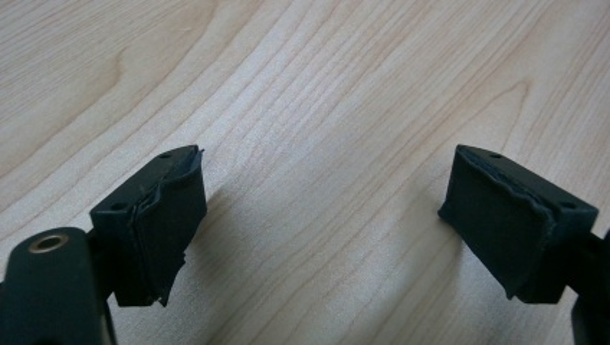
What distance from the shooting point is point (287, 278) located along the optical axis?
0.094 metres

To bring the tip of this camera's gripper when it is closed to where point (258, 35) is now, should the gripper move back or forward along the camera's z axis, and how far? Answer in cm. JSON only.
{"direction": "forward", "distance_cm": 2.2}

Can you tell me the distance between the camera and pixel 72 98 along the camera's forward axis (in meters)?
0.120

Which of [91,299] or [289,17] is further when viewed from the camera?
[289,17]

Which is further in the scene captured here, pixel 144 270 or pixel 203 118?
pixel 203 118

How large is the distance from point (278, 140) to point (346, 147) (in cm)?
2.4

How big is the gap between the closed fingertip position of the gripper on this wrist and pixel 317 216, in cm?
1.7

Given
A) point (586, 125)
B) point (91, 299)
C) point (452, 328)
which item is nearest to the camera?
point (91, 299)

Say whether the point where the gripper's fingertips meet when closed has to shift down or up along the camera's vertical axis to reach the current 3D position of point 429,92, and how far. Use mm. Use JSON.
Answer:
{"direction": "up", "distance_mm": 33}

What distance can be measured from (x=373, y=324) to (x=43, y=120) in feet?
0.448

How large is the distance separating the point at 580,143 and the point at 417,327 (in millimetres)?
90

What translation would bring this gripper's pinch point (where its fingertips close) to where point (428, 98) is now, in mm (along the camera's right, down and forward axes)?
(38, -31, 9)

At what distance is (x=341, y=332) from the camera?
0.291 ft

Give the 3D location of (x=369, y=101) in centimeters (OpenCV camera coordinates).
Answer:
(2.4, -2.7, 12.0)

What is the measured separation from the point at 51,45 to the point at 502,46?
191mm

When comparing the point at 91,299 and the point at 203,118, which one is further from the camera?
the point at 203,118

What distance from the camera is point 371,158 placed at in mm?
110

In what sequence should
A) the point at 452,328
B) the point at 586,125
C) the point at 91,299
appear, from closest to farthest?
the point at 91,299 < the point at 452,328 < the point at 586,125

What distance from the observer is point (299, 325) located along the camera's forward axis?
8.9 centimetres

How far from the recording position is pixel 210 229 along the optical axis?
0.101 m

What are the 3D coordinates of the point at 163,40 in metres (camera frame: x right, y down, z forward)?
(-0.060, -0.056, 0.132)

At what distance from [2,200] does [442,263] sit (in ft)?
0.478

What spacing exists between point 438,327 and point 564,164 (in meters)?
0.074

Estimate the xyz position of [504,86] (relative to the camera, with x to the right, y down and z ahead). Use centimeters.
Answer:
(7.9, -3.4, 12.2)

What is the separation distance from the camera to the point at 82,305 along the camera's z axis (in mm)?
43

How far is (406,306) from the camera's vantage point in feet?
0.300

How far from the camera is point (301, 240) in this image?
0.324 feet
